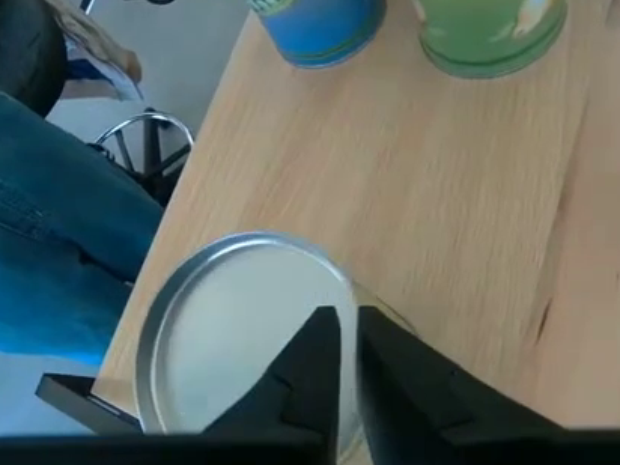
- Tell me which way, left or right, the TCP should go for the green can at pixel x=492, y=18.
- right
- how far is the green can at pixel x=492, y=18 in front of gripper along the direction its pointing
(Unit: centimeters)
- 12.4cm
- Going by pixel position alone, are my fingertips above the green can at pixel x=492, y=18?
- no
